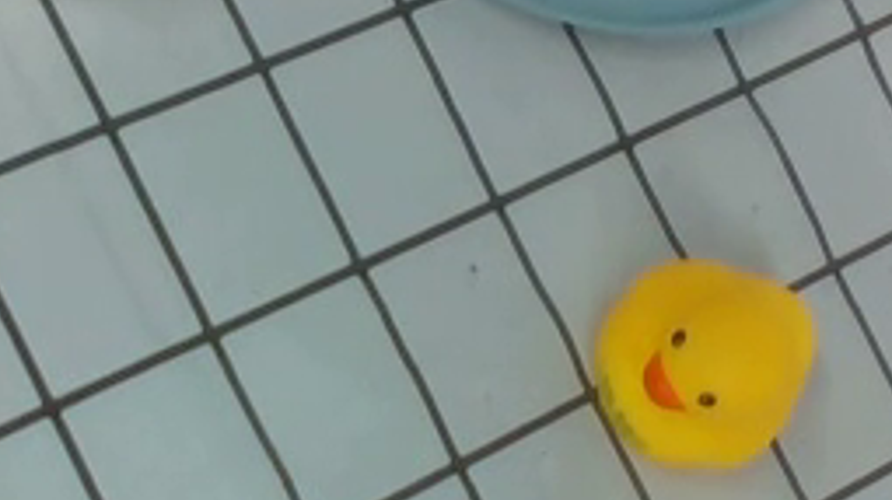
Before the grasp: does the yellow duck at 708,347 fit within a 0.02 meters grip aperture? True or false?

False.

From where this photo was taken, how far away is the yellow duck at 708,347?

I'd estimate 44.6 centimeters.

